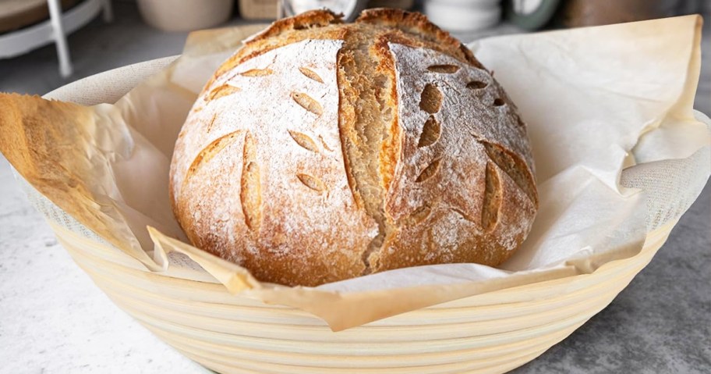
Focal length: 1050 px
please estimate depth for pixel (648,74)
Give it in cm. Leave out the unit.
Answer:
68.2
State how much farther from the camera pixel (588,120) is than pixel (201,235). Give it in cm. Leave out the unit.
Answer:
9.8
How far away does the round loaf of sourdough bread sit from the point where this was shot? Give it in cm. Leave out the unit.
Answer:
56.5
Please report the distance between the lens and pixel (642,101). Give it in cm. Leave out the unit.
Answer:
67.6
